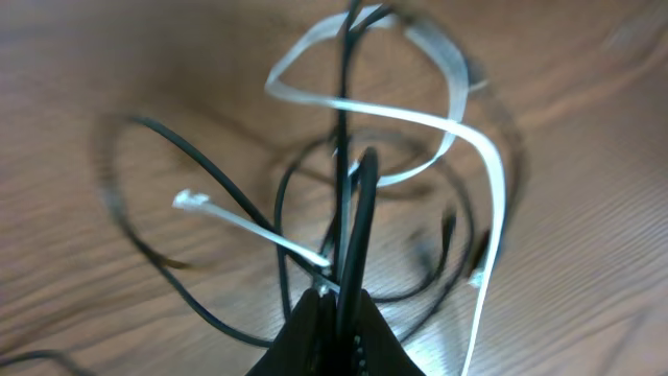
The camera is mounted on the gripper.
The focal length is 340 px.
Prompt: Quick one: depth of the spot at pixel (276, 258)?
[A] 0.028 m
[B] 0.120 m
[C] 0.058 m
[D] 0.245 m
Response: [D]

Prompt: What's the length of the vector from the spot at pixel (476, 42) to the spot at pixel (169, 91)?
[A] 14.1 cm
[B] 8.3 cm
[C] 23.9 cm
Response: [C]

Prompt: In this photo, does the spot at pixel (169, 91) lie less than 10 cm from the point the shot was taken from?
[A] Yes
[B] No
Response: [B]

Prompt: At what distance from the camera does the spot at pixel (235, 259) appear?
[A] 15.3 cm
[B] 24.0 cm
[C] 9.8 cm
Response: [B]

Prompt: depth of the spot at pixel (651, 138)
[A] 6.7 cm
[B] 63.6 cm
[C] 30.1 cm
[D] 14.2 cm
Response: [C]

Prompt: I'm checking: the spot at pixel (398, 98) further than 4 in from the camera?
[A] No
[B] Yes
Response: [B]

